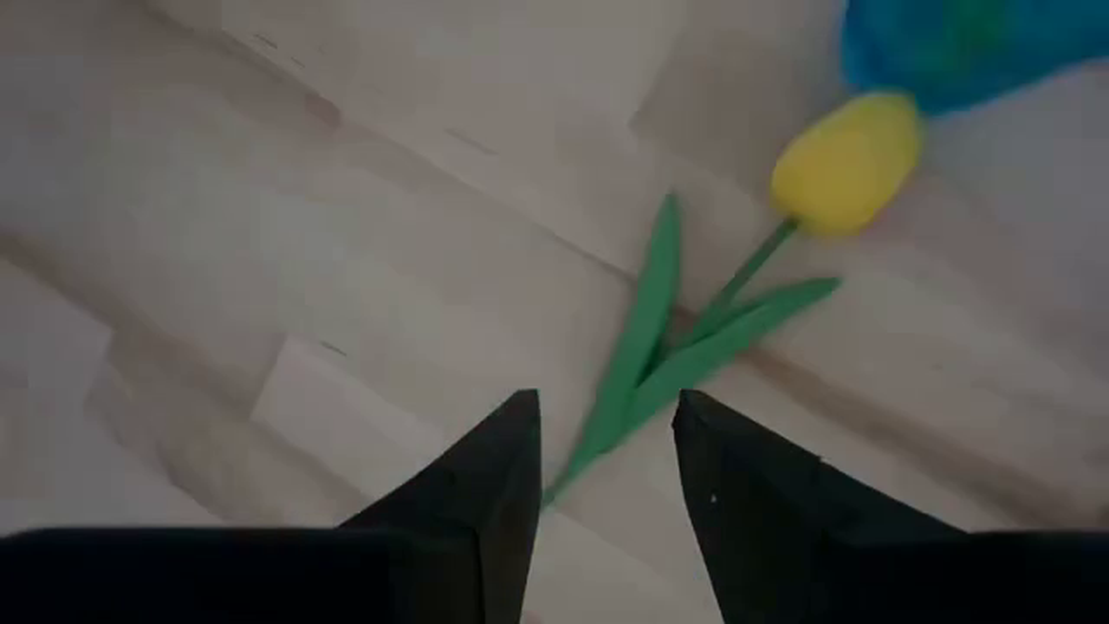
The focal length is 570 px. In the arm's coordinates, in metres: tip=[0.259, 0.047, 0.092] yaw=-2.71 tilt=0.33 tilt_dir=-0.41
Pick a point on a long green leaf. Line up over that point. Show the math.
Long green leaf: at (655, 288)
Spot straight below the gripper: (650, 336)
Error right in the picture: about 0.001 m
Error up in the picture: about 0.017 m
Picture right, in the arm's axes = (cos(yaw), sin(yaw)) = (cos(-2.71), sin(-2.71)) = (-0.908, -0.418)
Picture up, in the arm's axes = (-sin(yaw), cos(yaw)) = (0.418, -0.908)
Move = error right * picture right + error up * picture up = 0.001 * (-0.908, -0.418) + 0.017 * (0.418, -0.908) = (0.006, -0.016) m
New position = tip + move = (0.259, 0.047) + (0.006, -0.016) = (0.265, 0.031) m
Length of the move = sqrt(0.006^2 + (-0.016)^2) = 0.017 m
Already lined up (within 0.02 m)? 0.017 < 0.02, so yes
